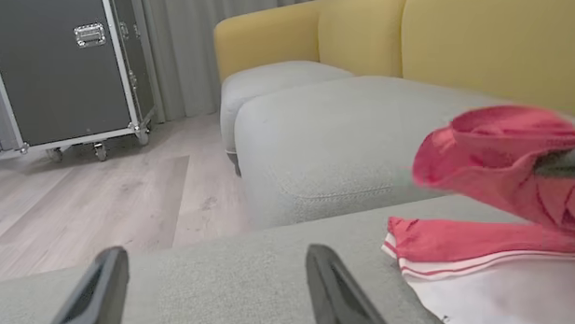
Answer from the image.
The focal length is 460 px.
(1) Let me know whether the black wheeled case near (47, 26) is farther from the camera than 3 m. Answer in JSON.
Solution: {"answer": false}
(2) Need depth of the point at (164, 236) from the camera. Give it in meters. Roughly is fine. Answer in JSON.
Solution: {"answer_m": 1.4}
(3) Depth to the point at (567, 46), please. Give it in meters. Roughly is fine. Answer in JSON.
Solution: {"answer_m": 0.9}
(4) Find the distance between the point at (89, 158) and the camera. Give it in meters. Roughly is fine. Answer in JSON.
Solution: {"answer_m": 2.7}
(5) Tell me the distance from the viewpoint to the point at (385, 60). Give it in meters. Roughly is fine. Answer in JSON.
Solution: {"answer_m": 1.8}
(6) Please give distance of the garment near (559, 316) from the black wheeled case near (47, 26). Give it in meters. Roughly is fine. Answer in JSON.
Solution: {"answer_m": 2.6}
